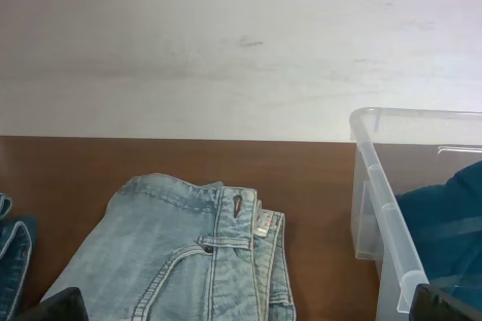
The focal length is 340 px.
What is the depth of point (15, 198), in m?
0.465
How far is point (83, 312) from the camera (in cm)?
9.5
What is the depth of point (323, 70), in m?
0.564
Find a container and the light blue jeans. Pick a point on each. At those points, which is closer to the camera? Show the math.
Container: pixel (446, 139), depth ≈ 35.3 cm
Light blue jeans: pixel (173, 269), depth ≈ 29.7 cm
Compare the depths: 29.7 < 35.3
Answer: light blue jeans
